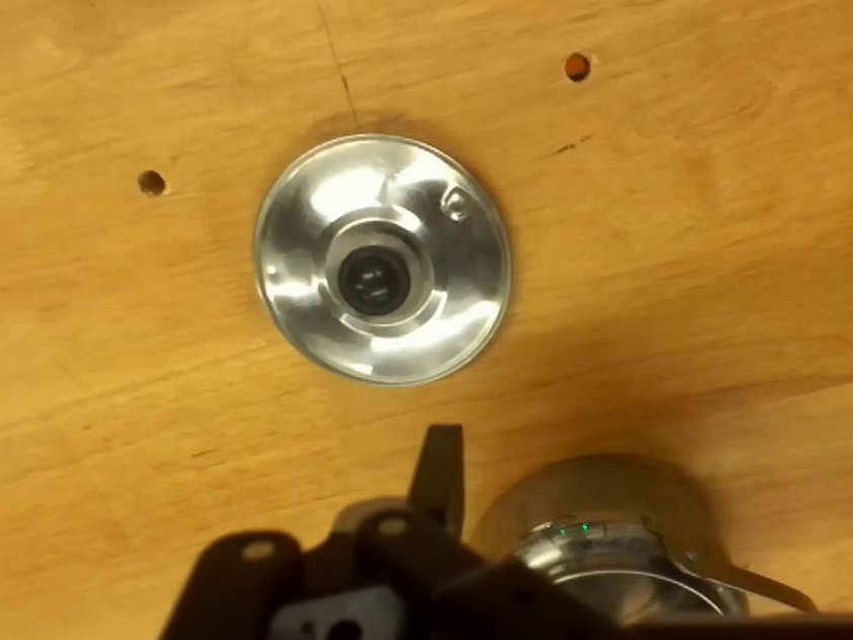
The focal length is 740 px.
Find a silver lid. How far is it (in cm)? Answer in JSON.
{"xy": [380, 247], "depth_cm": 25.7}
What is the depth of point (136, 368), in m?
0.30
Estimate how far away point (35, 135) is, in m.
0.27
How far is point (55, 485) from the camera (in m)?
0.32
